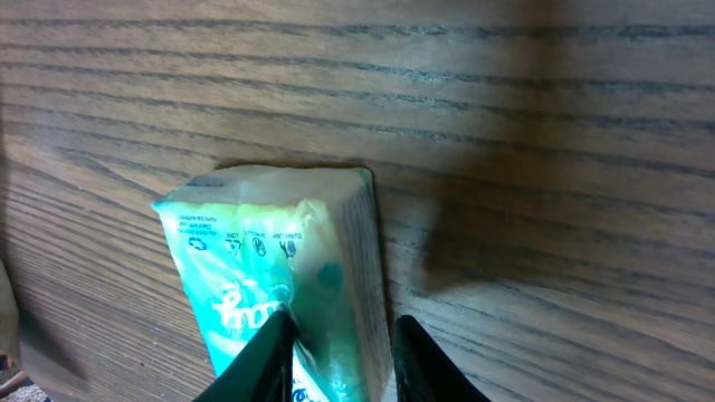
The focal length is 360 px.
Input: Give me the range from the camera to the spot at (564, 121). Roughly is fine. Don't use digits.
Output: Seven centimetres.
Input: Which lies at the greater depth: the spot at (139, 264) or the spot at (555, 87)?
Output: The spot at (139, 264).
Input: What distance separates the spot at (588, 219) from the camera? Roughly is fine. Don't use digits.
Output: Eight centimetres.
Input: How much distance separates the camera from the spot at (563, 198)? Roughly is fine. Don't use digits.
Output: Eight centimetres.
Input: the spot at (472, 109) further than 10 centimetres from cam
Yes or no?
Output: No.
